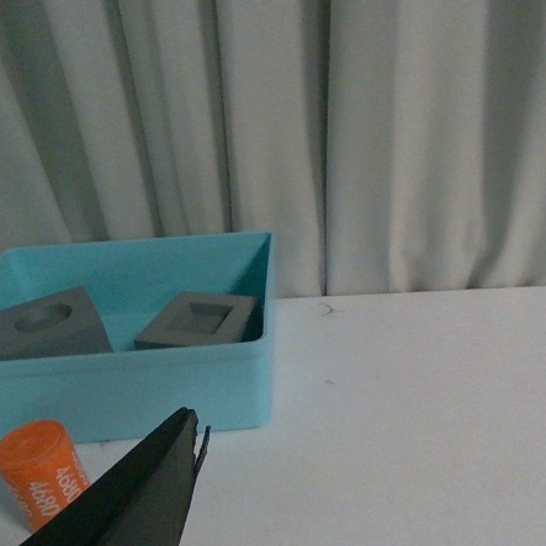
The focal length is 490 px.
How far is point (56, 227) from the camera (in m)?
0.588
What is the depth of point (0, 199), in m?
0.557
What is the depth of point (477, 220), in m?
0.626
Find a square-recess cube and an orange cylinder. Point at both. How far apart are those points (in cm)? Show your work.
Square-recess cube: at (196, 319), depth ≈ 48.2 cm
Orange cylinder: at (35, 459), depth ≈ 32.3 cm
Offset in the image plane ≈ 10.8 cm
Depth offset = 48.2 − 32.3 = 15.9 cm
Distance = √(offset in the image plane² + depth offset²) = √(10.8² + 15.9²) = 19.2 cm
